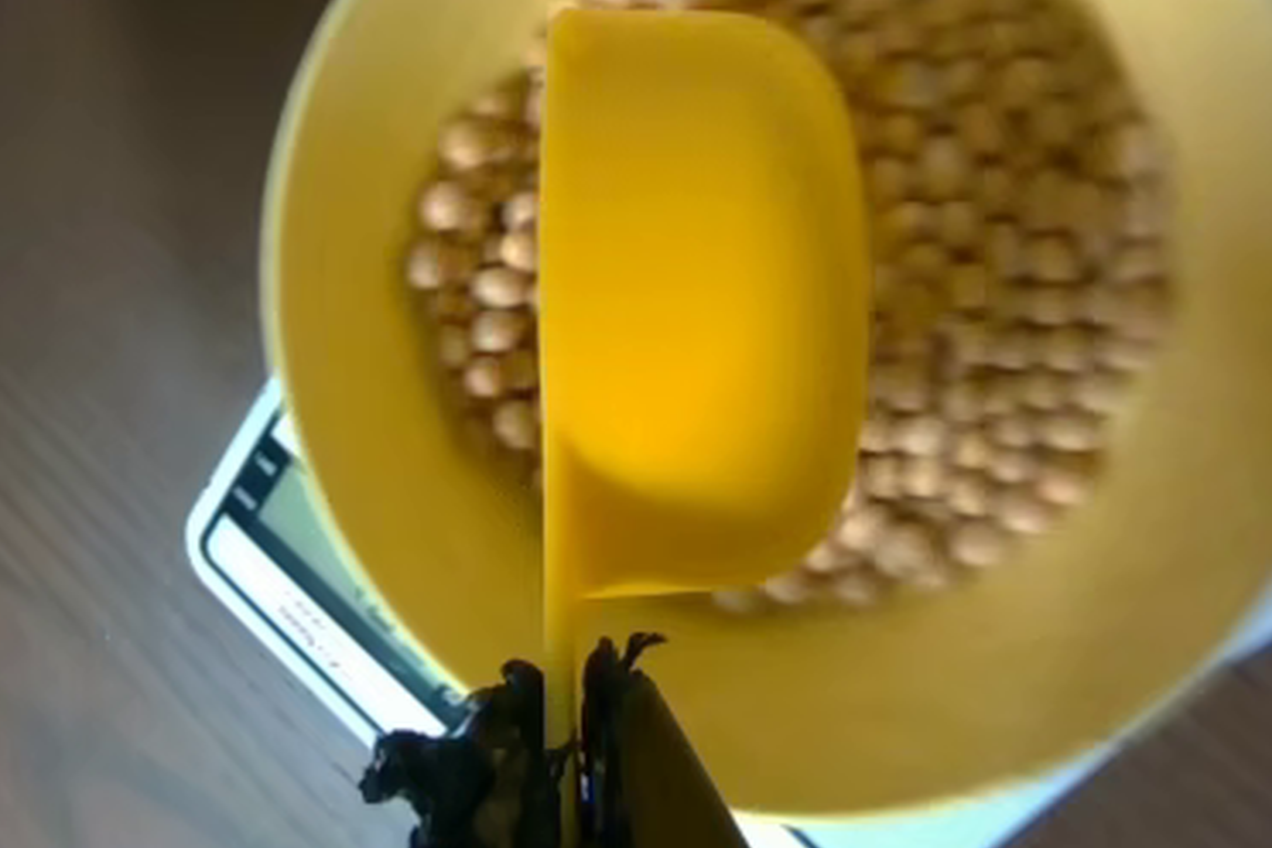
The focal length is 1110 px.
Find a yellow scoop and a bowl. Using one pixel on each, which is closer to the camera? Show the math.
Yellow scoop: pixel (702, 203), depth ≈ 10.2 cm
Bowl: pixel (856, 709), depth ≈ 14.1 cm
Comparison: 10.2 < 14.1
Closer to the camera: yellow scoop
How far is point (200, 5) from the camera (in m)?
0.239
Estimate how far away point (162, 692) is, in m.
0.276
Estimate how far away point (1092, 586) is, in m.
0.134
